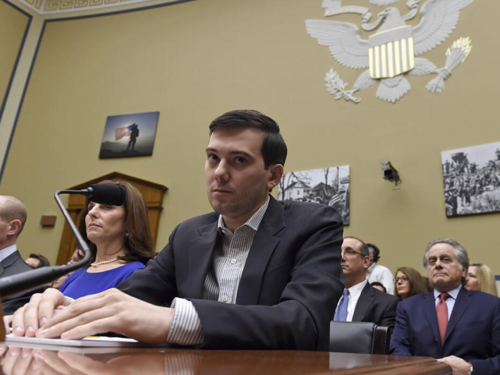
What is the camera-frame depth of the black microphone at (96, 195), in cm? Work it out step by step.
Edge pixels: (73, 190), (126, 196)
True span across the line of sight ≈ 15.2 cm
Span in pixels = √((126 − 73)² + (196 − 190)²) = 53 px
Focal length ≈ 460 px
Depth = focal length × true span / span in pixels = 460 × 15.2 / 53 = 131.9 cm
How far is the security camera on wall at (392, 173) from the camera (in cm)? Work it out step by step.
Edge pixels: (389, 161), (395, 185)
True span across the line of sight ≈ 33.9 cm
Span in pixels = √((395 − 389)² + (185 − 161)²) = 25 px
Depth = focal length × true span / span in pixels = 460 × 33.9 / 25 = 623.8 cm
